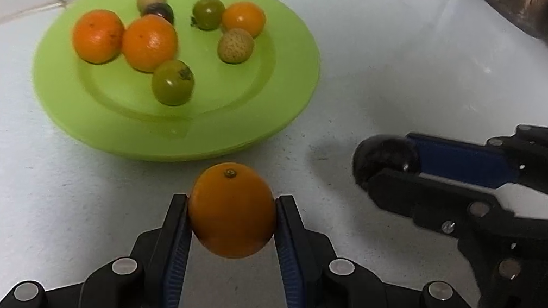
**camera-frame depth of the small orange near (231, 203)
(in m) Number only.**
0.102

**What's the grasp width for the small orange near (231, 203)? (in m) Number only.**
0.029

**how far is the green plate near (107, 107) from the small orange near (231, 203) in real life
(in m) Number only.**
0.133

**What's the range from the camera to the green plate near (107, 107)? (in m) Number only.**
0.203

